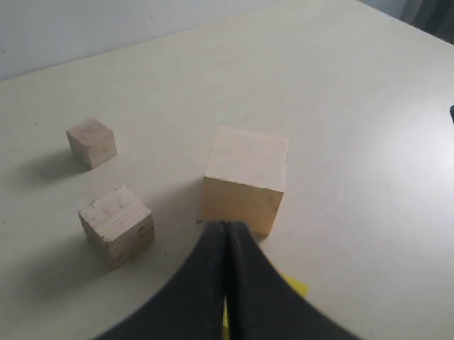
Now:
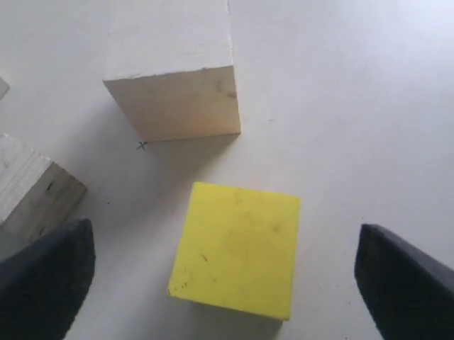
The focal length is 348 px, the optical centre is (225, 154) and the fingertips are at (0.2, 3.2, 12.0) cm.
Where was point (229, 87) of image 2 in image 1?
[276, 204]
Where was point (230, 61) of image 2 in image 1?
[283, 189]
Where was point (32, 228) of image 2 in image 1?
[117, 253]
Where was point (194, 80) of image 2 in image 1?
[257, 193]
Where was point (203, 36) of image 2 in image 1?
[269, 169]
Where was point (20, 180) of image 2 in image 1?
[128, 218]
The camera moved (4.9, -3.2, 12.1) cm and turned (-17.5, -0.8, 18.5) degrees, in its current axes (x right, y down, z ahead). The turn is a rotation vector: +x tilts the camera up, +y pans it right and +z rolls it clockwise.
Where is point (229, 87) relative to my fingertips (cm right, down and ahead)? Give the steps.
In image 1: (276, 204)
Lens distortion: small
With the camera's turn undone = (276, 204) rotated by (17.5, 0.8, -18.5) degrees = (278, 79)
Parallax in x = 278 - 229 = 49 px
Pixels from centre = 278 - 225 = 53 px
Depth = (focal length * move right - pixels from centre * move ahead) / parallax = (348 * 4.9 - 53 * 12.1) / 49 = (1705.2 - 641.3) / 49 = 1063.9 / 49 = 21.7 cm
Right of the camera = (x - centre x) * depth / focal length = (229 - 225) * 21.7 / 348 = 0.2 cm
Down from the camera = (y - centre y) * depth / focal length = (87 - 154) * 21.7 / 348 = -4.2 cm
Offset = (right, down, depth) - fingertips = (0.2, -4.2, 21.7) - (0.2, 3.2, 12.0) = (0.0, -7.4, 9.7) cm
If I closed now, would that point be between the fingertips? no
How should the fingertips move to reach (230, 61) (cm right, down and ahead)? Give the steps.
In image 1: (283, 189)
Lens distortion: small
With the camera's turn undone = (283, 189) rotated by (17.5, 0.8, -18.5) degrees = (280, 62)
Parallax in x = 280 - 230 = 50 px
Pixels from centre = 280 - 225 = 55 px
Depth = (focal length * move right - pixels from centre * move ahead) / parallax = (348 * 4.9 - 55 * 12.1) / 50 = (1705.2 - 665.5) / 50 = 1039.7 / 50 = 20.8 cm
Right of the camera = (x - centre x) * depth / focal length = (230 - 225) * 20.8 / 348 = 0.3 cm
Down from the camera = (y - centre y) * depth / focal length = (61 - 154) * 20.8 / 348 = -5.6 cm
Offset = (right, down, depth) - fingertips = (0.3, -5.6, 20.8) - (0.2, 3.2, 12.0) = (0.1, -8.8, 8.8) cm
If I closed now, would that point be between the fingertips? no
